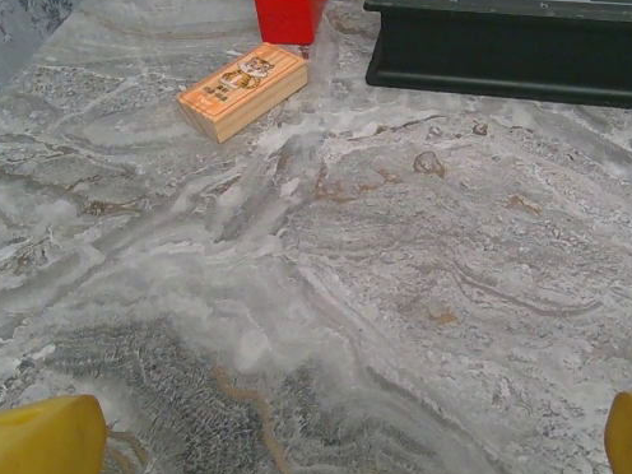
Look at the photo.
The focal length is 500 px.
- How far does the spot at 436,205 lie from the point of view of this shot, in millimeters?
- 202mm
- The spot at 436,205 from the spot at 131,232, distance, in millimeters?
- 125mm
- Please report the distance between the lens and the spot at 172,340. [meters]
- 0.176m
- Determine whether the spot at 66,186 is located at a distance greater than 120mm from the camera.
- Yes
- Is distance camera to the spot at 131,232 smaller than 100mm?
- No
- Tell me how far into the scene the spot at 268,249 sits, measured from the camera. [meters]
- 0.196m
